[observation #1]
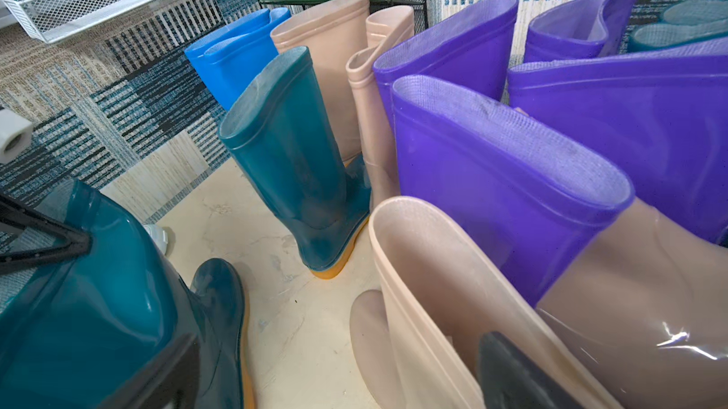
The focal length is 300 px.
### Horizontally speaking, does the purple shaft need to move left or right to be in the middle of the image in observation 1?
left

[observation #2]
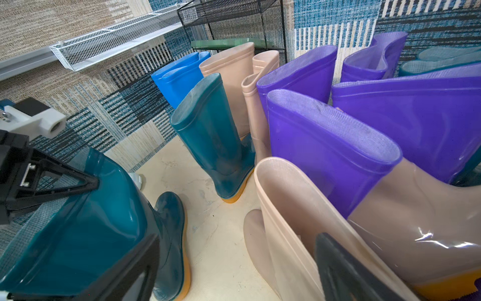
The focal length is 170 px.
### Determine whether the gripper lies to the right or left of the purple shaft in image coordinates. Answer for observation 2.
left

